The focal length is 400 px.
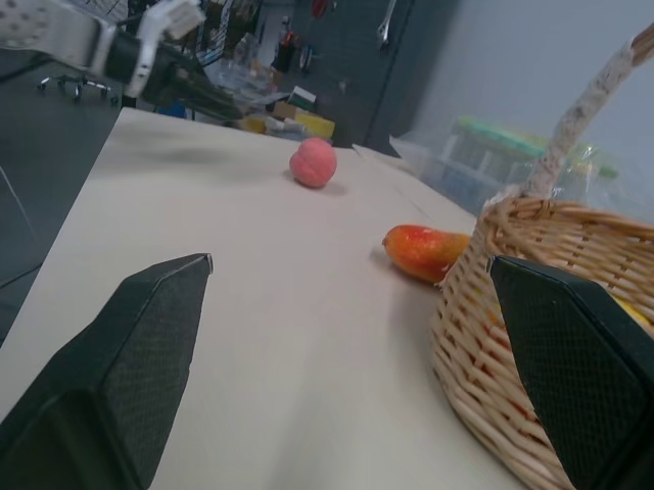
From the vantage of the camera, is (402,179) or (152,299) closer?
(152,299)

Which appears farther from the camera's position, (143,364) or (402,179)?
(402,179)

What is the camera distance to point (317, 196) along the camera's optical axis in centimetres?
50.4

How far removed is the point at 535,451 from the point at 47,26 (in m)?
0.462

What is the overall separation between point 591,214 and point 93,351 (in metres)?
0.340

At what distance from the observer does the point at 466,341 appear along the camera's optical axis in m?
0.221

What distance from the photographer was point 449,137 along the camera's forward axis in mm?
706

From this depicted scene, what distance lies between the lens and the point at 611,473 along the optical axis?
6.2 cm

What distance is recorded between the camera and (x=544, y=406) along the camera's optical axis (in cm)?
7.8

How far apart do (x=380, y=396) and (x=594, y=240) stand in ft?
0.710

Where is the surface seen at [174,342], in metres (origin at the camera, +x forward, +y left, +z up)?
(0.076, 0.028, -0.019)

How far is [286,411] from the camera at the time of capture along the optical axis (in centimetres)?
20.1

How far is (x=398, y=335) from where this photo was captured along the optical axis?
0.283 metres

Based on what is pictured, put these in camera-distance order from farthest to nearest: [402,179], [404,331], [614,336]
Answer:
[402,179], [404,331], [614,336]

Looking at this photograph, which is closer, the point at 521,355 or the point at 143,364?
the point at 143,364

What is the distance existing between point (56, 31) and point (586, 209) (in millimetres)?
454

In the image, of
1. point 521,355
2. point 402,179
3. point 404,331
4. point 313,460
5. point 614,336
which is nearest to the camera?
point 614,336

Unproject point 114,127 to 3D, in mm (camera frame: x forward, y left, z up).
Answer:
(508, 261, 146)

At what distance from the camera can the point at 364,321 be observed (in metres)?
0.288

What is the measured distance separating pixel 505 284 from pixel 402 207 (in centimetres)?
47.0

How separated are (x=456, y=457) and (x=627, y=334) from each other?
16.9 cm

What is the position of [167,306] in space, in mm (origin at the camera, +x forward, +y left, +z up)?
(74, 28, -12)

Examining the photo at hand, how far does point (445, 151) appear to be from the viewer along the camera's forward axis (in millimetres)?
708
